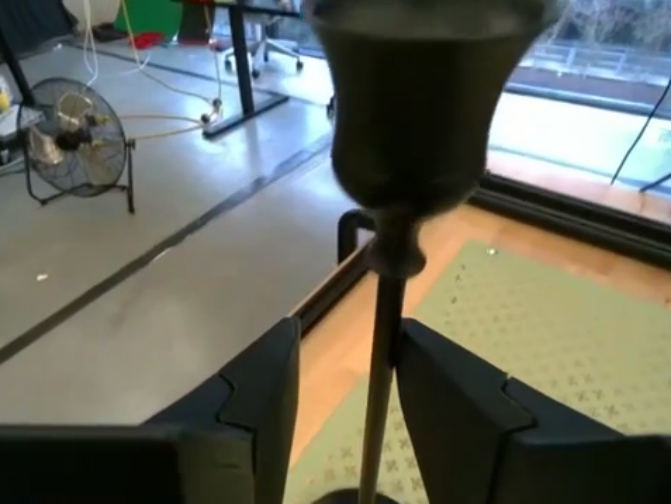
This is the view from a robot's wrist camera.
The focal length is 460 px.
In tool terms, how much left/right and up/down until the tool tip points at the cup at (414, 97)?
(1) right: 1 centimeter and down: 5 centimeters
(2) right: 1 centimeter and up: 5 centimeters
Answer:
(2)
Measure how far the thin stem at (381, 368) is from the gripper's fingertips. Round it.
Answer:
1 centimeter
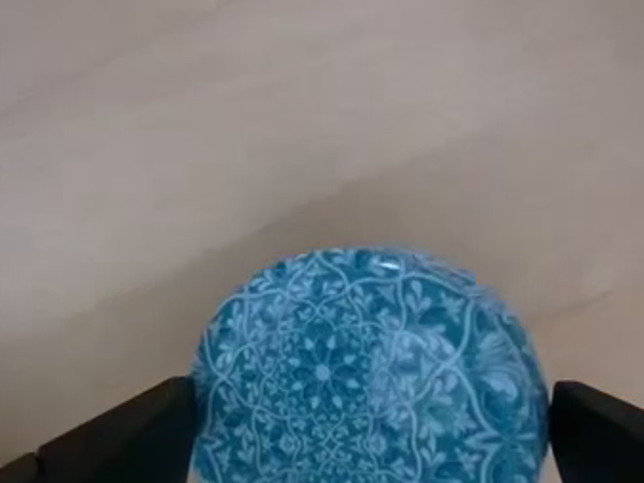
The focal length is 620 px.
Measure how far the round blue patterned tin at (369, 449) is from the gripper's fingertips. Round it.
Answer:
1 centimeter
